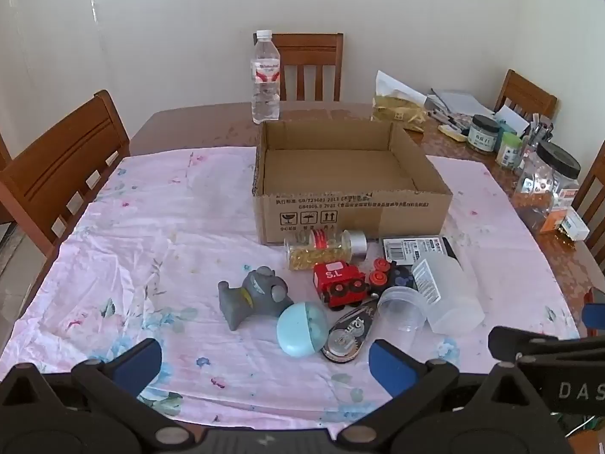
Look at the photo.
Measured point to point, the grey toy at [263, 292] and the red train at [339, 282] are 0.082 m apart.
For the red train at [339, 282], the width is 0.053 m.
